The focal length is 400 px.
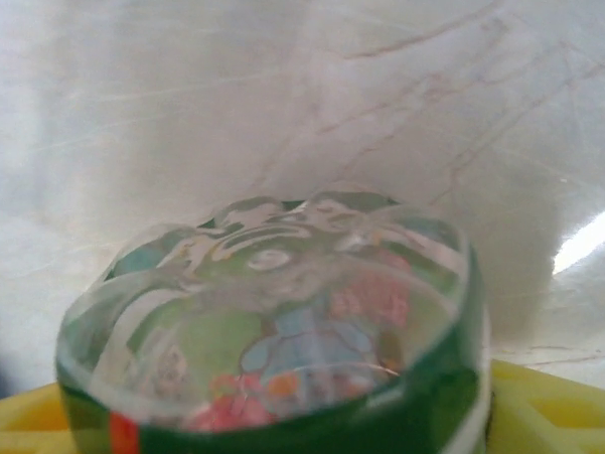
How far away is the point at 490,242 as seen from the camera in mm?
89

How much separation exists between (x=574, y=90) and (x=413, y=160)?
0.106 ft

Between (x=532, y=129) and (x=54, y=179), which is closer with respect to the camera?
(x=532, y=129)

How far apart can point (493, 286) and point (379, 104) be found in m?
0.05

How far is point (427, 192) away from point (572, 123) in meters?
0.03

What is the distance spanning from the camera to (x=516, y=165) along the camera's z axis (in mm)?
82

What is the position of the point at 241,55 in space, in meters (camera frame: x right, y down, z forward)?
(-0.014, -0.038, 0.088)

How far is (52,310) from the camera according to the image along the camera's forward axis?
138 mm

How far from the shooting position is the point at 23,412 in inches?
2.58

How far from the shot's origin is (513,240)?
0.09 metres

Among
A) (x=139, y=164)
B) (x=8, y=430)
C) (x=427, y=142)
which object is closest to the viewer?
(x=8, y=430)

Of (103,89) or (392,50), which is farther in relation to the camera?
(103,89)

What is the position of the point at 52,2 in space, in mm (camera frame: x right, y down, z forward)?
(-60, -54, 95)

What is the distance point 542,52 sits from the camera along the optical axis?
7.3cm

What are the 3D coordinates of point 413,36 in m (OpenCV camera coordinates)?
(0.022, -0.038, 0.078)

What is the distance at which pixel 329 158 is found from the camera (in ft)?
0.30

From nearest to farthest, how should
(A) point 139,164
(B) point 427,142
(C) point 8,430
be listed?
1. (C) point 8,430
2. (B) point 427,142
3. (A) point 139,164

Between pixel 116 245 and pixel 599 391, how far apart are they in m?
0.12

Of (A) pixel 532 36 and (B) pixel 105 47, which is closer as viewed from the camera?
(A) pixel 532 36

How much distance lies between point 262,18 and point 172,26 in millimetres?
22

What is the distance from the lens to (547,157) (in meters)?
0.08

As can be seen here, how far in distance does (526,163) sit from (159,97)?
0.09m

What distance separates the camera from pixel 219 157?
9.9 centimetres
